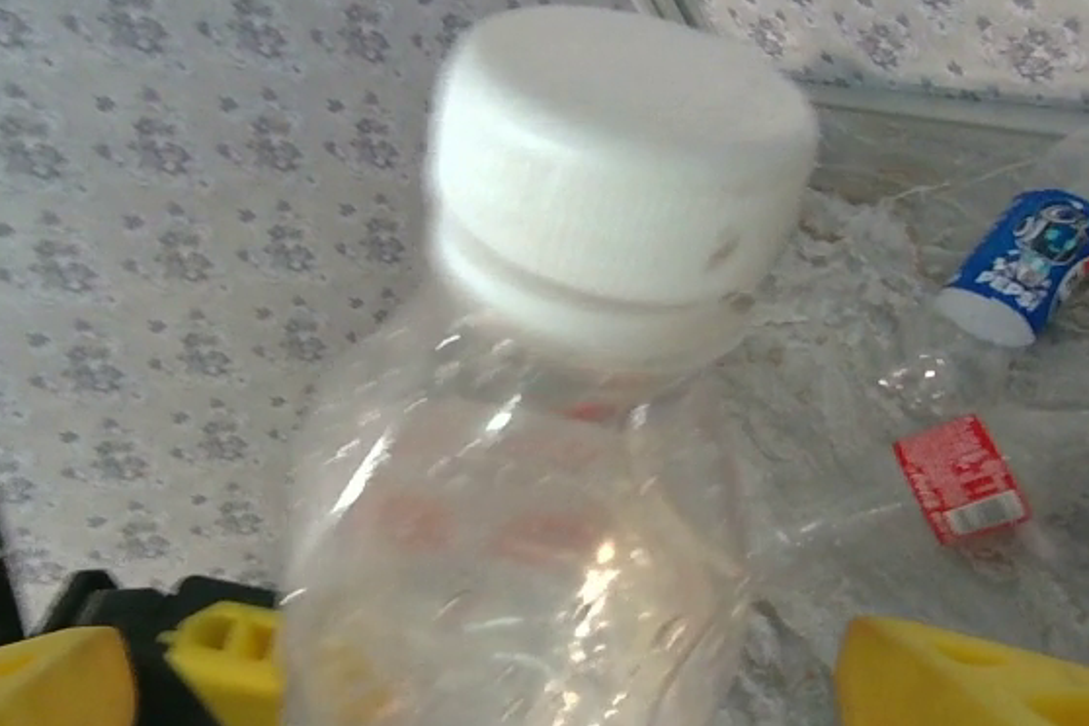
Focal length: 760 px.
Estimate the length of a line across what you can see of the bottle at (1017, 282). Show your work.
Physical span: about 5.5 cm
Edges: (976, 247), (1053, 313)
Span in the image = sqrt((1053 - 976)^2 + (313 - 247)^2) = 101 px
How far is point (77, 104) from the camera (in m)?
0.533
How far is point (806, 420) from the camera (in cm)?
52.8
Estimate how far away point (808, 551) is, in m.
0.484
